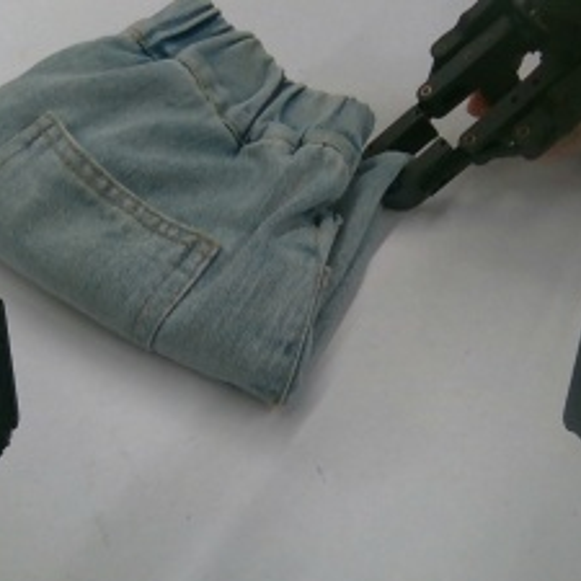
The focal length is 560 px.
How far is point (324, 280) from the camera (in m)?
0.202
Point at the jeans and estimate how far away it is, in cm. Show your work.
Location: (151, 174)
Endpoints: (22, 78), (353, 294)
Apparent size = sqrt((353 - 22)**2 + (294 - 78)**2) = 395 px
True size ~ 17.0 cm
Depth = focal length * true size / apparent size = 560 * 17.0 / 395 = 24.1 cm
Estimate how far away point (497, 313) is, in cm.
25.0
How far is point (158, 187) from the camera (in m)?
0.228
